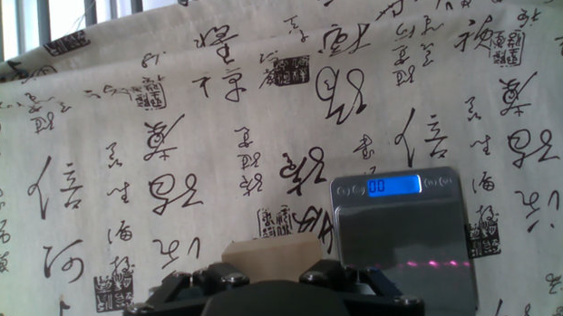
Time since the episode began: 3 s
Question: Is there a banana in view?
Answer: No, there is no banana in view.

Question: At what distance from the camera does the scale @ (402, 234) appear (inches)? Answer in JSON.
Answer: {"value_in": 12.6}

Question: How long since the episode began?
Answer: 3 seconds

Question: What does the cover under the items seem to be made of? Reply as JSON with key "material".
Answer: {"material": "fabric or paper"}

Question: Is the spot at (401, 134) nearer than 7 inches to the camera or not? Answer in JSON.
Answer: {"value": false}

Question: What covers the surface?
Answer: It is covered by a pale cloth or paper printed with black calligraphy and seal marks.

